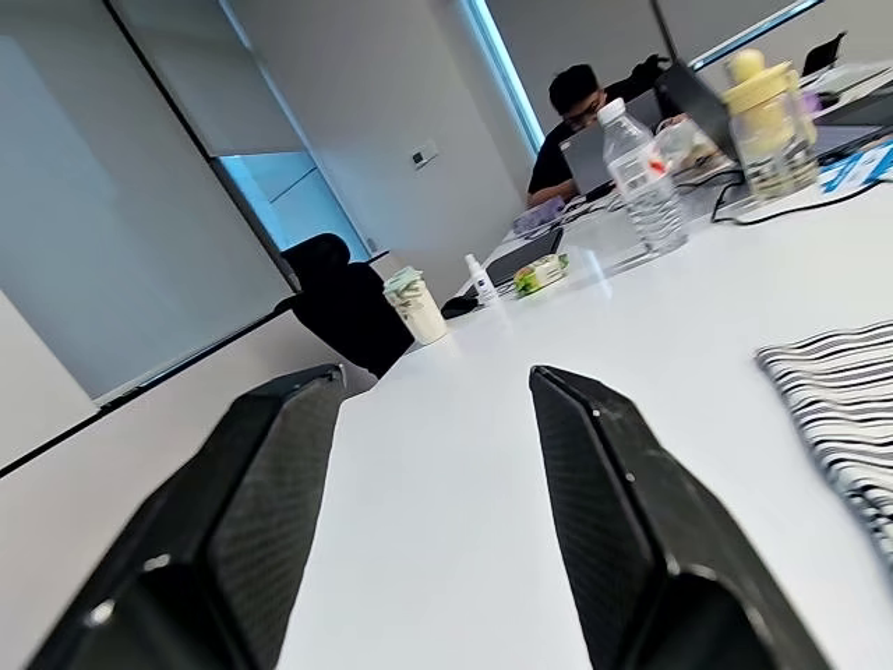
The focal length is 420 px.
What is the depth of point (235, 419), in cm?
6.8
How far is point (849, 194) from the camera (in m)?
0.482
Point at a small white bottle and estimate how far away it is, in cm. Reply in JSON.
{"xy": [482, 281], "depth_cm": 92.2}
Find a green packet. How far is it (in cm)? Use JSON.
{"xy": [536, 275], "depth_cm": 82.7}
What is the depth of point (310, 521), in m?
0.077
